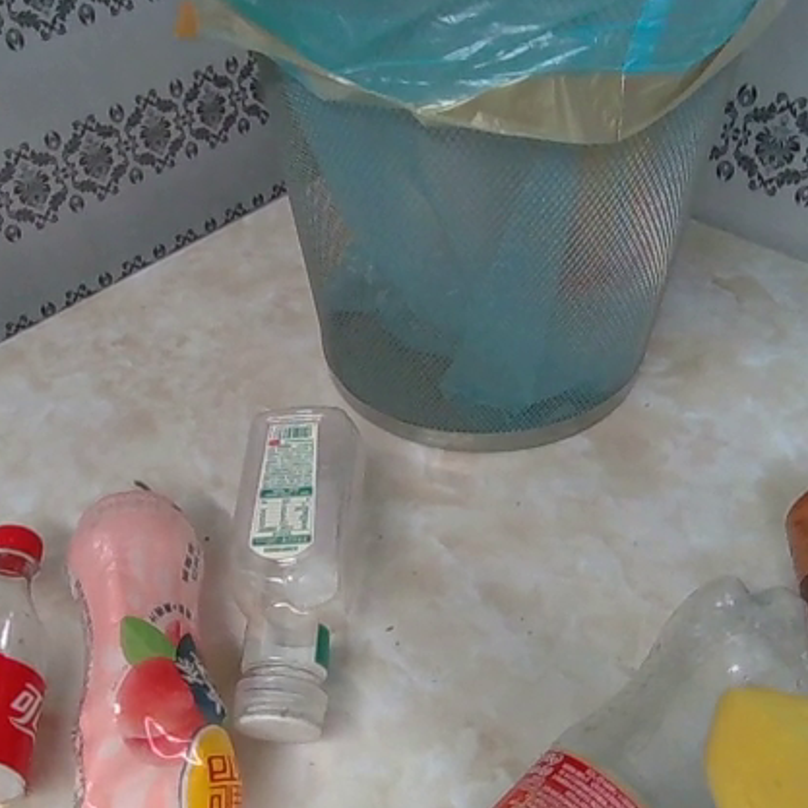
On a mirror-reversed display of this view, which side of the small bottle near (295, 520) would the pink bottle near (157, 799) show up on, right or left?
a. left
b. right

b. right

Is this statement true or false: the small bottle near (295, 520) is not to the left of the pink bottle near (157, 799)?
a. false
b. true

b. true

